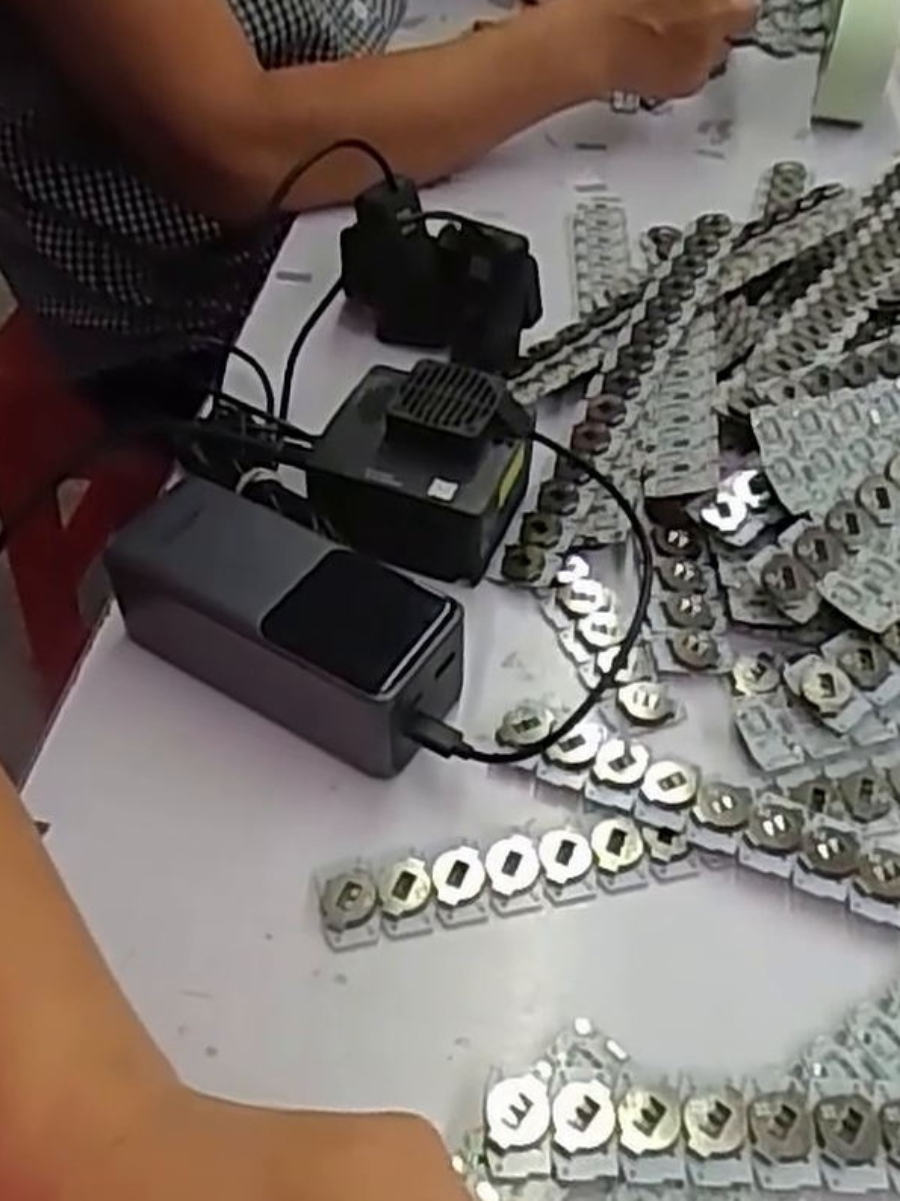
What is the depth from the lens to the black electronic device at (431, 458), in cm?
45.4
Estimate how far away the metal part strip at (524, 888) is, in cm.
36.4
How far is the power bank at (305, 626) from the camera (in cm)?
40.6
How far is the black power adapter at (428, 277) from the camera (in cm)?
54.6
